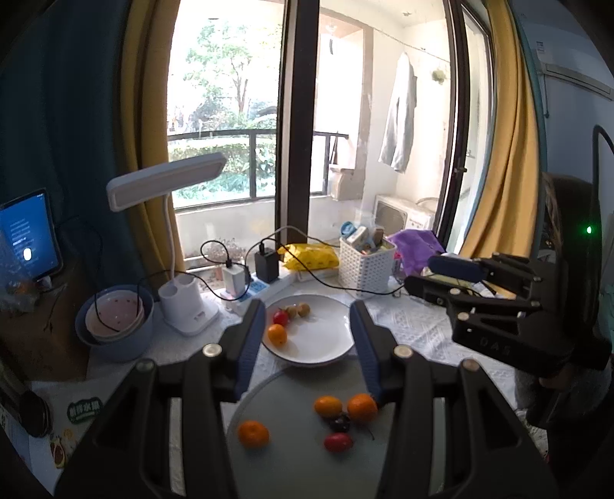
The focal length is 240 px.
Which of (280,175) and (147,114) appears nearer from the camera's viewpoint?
(147,114)

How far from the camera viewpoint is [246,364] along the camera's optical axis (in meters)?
0.081

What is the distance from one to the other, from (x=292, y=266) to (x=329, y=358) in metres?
0.249

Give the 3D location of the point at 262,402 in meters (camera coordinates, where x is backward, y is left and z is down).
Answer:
(-0.278, 0.061, 0.220)

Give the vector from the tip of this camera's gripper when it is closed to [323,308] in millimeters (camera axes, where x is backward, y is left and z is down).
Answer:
(-326, -37, 84)

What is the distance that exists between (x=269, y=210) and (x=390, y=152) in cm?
132.7

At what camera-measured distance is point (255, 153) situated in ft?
2.026

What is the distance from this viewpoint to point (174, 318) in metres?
0.386

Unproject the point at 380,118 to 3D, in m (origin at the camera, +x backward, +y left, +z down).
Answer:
(-2.003, -0.743, -1.288)

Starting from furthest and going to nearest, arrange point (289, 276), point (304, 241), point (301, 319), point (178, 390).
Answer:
point (304, 241) → point (289, 276) → point (301, 319) → point (178, 390)

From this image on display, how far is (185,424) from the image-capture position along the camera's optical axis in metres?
0.043

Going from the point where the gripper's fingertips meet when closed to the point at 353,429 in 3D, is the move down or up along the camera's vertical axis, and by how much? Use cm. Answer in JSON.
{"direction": "down", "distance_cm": 20.7}

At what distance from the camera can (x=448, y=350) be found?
1.157 feet

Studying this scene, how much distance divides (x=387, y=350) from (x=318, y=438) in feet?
0.842

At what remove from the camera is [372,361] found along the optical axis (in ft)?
0.252

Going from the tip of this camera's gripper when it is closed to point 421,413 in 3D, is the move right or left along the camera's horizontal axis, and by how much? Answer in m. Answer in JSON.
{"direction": "right", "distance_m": 0.032}

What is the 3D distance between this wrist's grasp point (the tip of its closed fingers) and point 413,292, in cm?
9.6

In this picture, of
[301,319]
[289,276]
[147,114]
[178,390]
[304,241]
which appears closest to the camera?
[178,390]

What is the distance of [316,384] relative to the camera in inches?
12.31

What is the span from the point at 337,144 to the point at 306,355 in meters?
2.151

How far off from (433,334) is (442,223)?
79.9 centimetres

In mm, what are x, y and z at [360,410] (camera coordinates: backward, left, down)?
(-236, -69, 203)

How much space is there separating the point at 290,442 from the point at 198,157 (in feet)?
1.212

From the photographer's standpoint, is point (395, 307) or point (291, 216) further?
point (291, 216)

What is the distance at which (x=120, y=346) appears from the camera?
0.252 metres

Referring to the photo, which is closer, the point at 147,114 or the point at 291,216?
the point at 147,114

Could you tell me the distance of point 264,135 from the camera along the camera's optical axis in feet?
1.939
